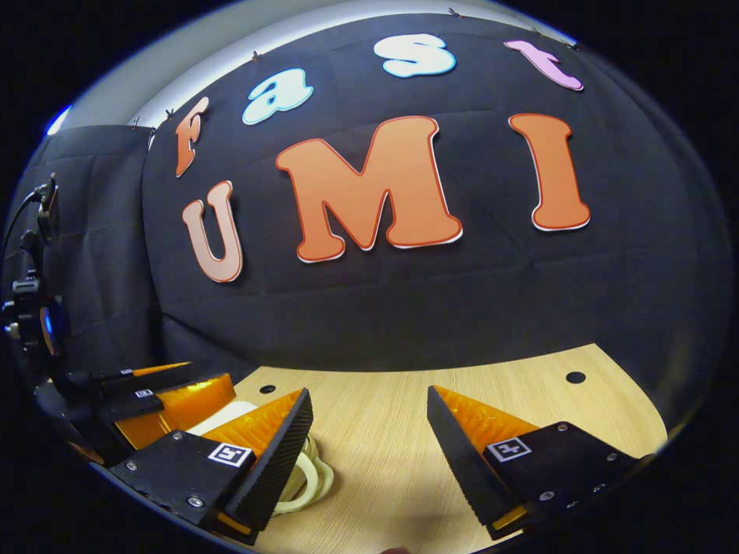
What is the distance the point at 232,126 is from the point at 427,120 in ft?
1.614

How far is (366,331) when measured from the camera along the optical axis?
23.15 inches

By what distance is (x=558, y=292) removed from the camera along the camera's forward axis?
45.2 centimetres

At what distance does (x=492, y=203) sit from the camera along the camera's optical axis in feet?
1.411

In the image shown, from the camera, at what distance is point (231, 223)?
1.883 feet

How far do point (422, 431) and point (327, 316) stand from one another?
0.364 m

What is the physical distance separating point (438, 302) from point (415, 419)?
282mm

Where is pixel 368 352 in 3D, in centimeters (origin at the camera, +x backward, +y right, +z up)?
(-61.1, 0.0, -21.1)

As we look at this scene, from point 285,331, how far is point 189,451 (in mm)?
617

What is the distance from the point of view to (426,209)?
0.461 meters

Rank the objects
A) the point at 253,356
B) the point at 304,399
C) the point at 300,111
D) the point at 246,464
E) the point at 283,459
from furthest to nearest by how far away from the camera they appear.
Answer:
the point at 253,356 → the point at 300,111 → the point at 304,399 → the point at 283,459 → the point at 246,464

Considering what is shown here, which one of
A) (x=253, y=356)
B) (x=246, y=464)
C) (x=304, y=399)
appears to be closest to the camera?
(x=246, y=464)

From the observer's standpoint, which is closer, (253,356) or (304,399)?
(304,399)

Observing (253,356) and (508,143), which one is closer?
(508,143)

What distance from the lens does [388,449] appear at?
363 mm

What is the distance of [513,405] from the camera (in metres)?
0.396

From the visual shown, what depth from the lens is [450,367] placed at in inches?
22.67

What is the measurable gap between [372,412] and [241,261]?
52.4 cm

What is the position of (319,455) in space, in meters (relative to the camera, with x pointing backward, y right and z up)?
(-0.369, -0.092, -0.385)

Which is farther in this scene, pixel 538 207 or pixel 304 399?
pixel 538 207

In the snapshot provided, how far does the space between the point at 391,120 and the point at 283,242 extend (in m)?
0.382

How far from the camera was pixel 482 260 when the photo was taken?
471 mm

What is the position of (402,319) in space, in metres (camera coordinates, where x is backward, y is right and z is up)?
(-0.556, 0.075, -0.104)
